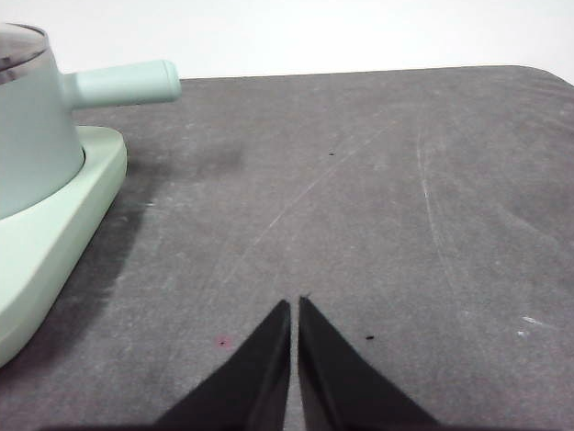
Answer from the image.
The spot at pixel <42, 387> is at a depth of 23.2 cm.
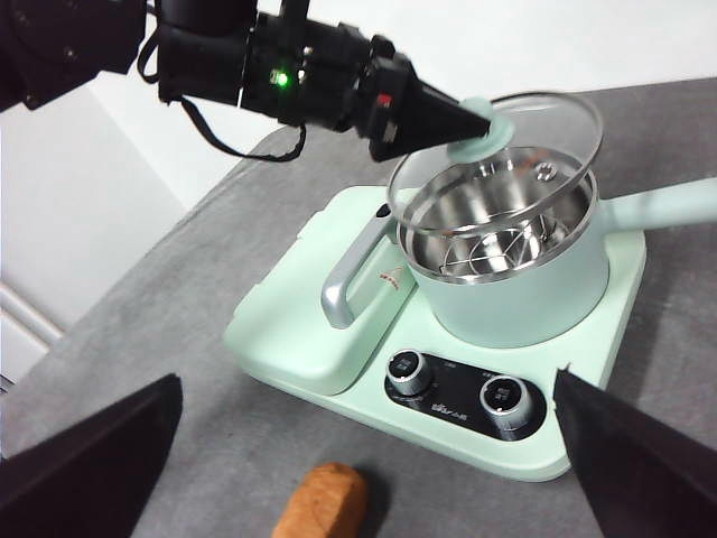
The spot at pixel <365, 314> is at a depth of 45.4 cm.
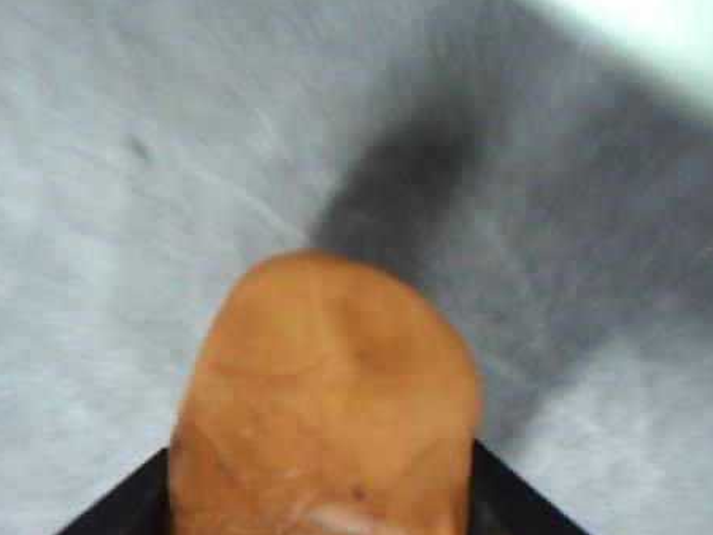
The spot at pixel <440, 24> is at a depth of 13.2 cm.
